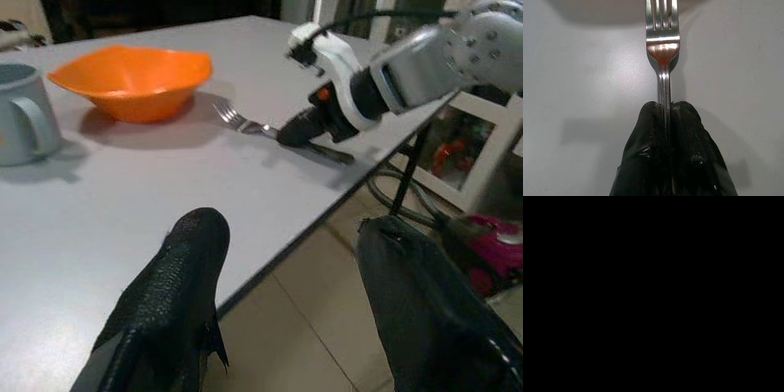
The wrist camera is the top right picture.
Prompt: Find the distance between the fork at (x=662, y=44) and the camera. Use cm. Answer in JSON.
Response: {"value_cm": 11.0}

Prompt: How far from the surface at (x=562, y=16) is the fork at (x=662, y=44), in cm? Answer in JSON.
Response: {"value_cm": 8.2}

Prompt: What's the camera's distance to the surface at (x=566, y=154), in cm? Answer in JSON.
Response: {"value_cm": 10.5}

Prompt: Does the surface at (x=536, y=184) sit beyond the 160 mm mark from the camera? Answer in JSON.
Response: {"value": false}

